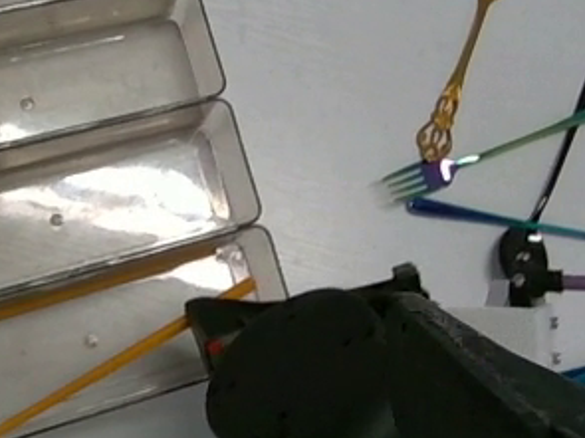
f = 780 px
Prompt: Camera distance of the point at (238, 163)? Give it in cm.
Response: around 47.5 centimetres

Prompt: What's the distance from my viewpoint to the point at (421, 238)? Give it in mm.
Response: around 552 millimetres

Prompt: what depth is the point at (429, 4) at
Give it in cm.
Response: around 58.5 centimetres

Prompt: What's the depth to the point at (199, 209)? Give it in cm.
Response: around 50.8 centimetres

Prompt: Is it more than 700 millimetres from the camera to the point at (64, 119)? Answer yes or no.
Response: no

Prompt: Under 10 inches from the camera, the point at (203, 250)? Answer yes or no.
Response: no

